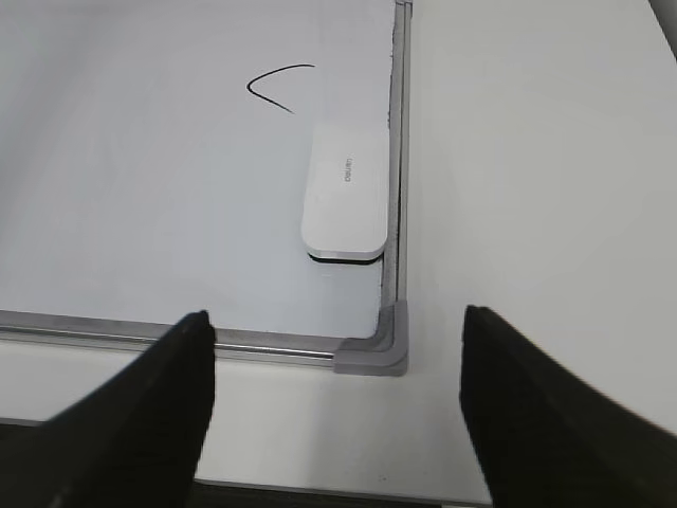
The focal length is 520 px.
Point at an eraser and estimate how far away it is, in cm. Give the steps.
Pixel: (346, 191)
Edge pixels: (306, 190), (387, 192)
Apparent size = √((387 - 306)² + (192 - 190)²) = 81 px
Actual size ≈ 6.1 cm
Depth = focal length · actual size / apparent size = 520 · 6.1 / 81 = 39.2 cm
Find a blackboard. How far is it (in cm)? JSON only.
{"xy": [394, 159], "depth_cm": 43.7}
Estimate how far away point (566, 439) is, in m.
0.072
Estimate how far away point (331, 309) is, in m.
0.357
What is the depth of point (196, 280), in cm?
37.4
